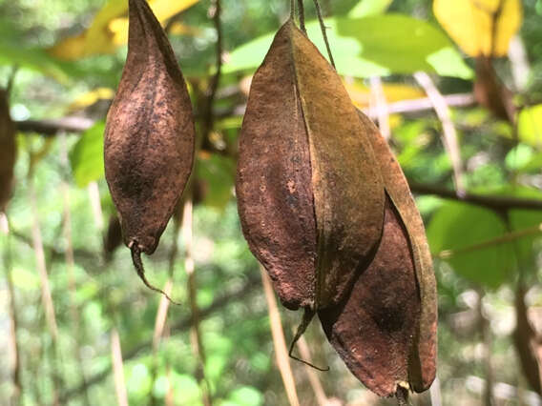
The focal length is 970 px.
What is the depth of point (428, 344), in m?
0.135
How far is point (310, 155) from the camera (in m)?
0.129
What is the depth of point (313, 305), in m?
0.129
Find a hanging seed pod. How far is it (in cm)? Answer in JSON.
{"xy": [307, 177], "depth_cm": 12.9}
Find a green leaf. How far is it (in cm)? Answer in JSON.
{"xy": [371, 47], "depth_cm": 20.3}
